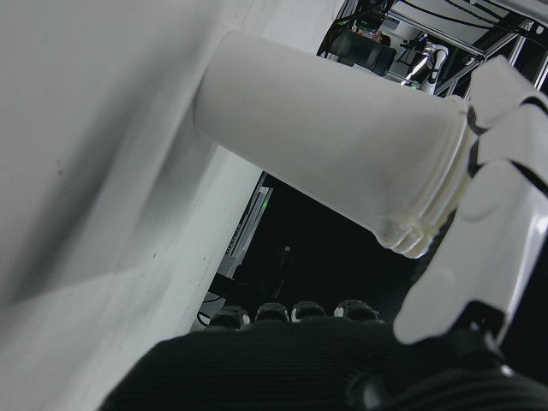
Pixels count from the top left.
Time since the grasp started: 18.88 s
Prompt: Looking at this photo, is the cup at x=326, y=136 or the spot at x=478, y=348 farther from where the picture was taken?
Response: the cup at x=326, y=136

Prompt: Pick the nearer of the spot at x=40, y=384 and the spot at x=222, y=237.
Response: the spot at x=40, y=384

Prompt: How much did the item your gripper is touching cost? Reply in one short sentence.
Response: I can't tell its price from the photo.

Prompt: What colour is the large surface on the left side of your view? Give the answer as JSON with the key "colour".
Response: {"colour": "white"}

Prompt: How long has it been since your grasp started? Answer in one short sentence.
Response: It has been 18.88 s since the grasp started.

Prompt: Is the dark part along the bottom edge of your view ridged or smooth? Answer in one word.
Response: Ridged

